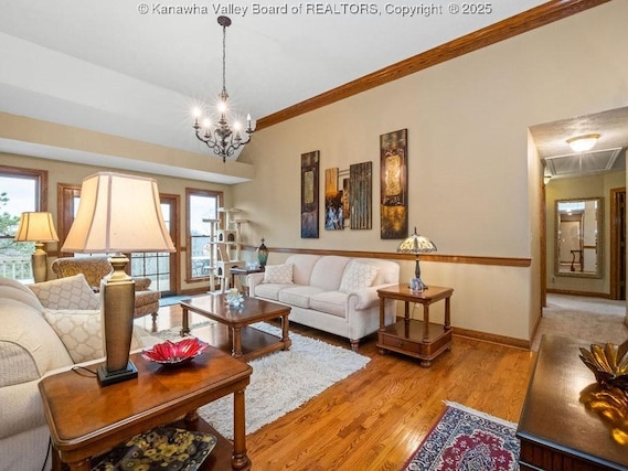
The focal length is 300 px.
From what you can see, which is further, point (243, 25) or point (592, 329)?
point (592, 329)

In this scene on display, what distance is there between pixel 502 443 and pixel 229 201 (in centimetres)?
639

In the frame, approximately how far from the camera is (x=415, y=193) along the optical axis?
12.8 feet

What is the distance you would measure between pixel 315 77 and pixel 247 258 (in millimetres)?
3836

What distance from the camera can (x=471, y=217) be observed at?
11.4ft

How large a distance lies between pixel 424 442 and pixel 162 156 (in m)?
5.24

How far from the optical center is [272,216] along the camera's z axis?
5.99 meters

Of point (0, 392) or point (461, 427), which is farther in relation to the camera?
point (461, 427)

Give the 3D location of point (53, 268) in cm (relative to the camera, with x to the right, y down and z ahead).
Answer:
(-329, 42, 383)

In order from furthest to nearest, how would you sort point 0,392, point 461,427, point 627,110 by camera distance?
point 627,110
point 461,427
point 0,392

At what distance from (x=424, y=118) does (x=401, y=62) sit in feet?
2.63

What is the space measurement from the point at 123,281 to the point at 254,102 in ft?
15.0

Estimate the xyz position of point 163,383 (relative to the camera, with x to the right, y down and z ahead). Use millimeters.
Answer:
(-612, 603, 1237)

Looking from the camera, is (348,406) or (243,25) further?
(243,25)

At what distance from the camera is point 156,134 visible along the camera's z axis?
195 inches

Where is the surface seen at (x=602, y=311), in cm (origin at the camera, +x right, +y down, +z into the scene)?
(452, 119, 474)

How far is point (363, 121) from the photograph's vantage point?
14.6 ft

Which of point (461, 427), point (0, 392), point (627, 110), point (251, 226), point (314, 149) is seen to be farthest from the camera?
point (251, 226)

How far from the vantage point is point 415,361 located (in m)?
2.90

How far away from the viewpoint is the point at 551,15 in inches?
115

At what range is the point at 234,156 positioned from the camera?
21.1ft

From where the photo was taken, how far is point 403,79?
13.1ft

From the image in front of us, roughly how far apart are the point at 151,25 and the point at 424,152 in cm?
338
